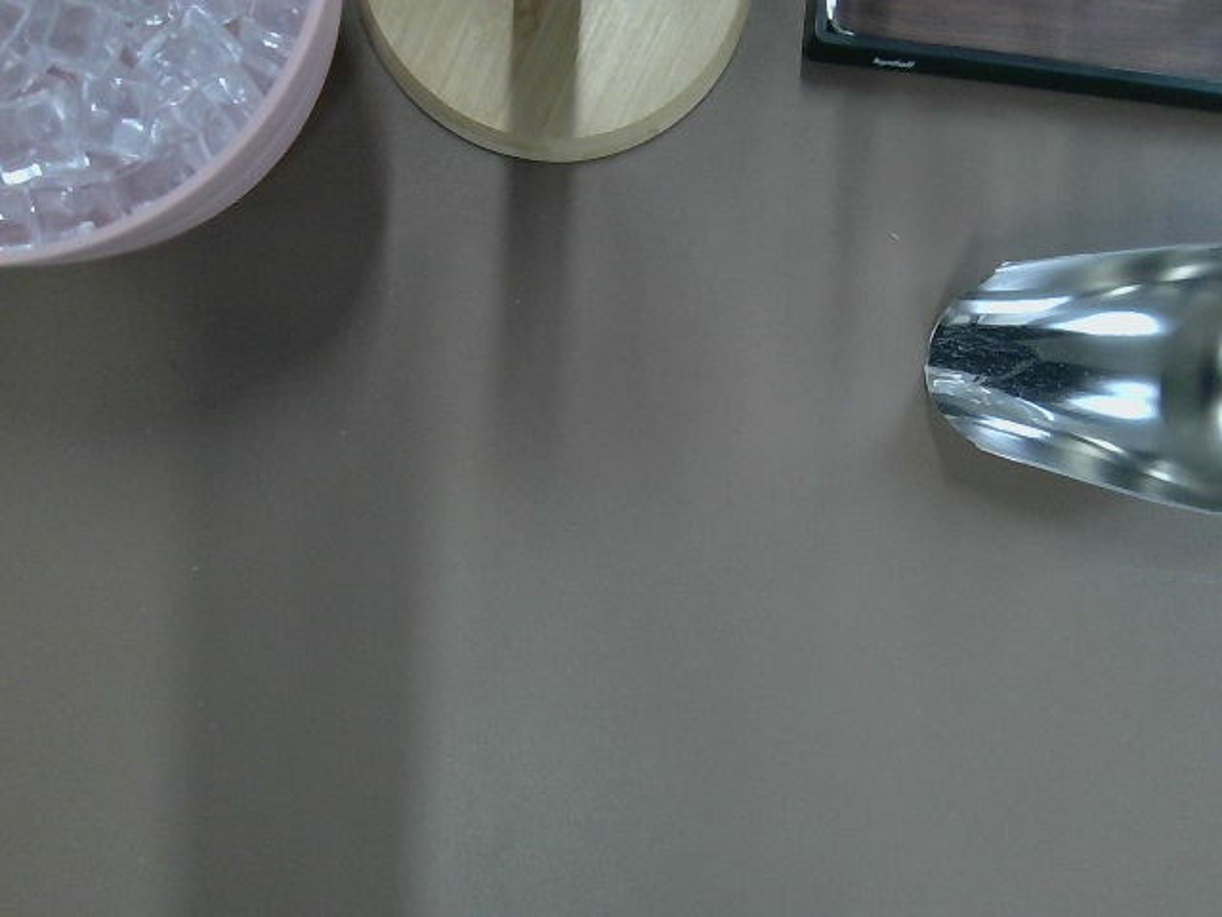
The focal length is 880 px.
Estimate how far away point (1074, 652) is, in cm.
35.9
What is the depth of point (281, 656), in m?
0.339
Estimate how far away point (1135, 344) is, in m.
0.326
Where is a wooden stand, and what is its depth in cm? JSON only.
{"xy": [558, 81], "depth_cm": 32.9}
